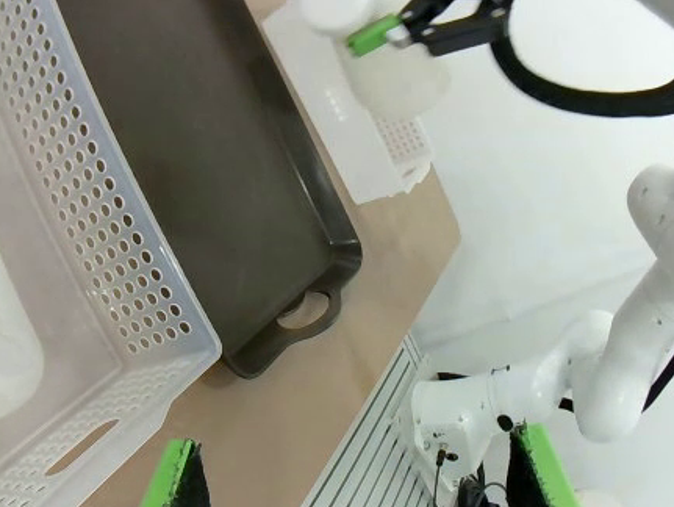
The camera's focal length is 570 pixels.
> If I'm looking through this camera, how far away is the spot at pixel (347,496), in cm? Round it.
About 76 centimeters.
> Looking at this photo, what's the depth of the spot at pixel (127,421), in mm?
About 264 millimeters.
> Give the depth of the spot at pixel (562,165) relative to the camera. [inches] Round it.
About 64 inches.
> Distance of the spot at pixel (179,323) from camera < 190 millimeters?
No.
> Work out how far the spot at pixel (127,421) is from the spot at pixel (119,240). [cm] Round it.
About 11 centimeters.
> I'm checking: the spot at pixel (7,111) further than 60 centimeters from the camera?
No.
